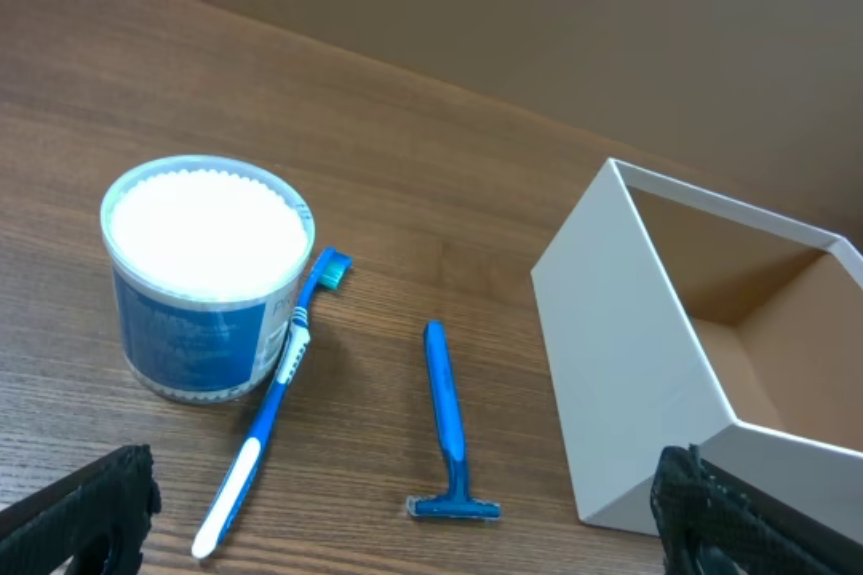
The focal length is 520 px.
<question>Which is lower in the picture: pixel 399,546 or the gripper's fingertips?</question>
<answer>pixel 399,546</answer>
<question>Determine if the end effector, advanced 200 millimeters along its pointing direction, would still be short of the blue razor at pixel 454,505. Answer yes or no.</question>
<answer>no</answer>
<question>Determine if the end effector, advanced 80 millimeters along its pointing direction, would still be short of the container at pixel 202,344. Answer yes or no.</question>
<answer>yes</answer>
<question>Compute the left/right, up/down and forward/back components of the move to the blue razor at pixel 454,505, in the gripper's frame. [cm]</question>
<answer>right: 2.2 centimeters, then down: 11.8 centimeters, then forward: 9.6 centimeters</answer>
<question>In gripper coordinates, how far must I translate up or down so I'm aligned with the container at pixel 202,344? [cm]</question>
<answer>down: 3.5 centimeters</answer>
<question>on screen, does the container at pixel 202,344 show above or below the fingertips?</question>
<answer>above</answer>
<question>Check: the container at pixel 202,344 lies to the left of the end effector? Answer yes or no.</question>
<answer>yes</answer>
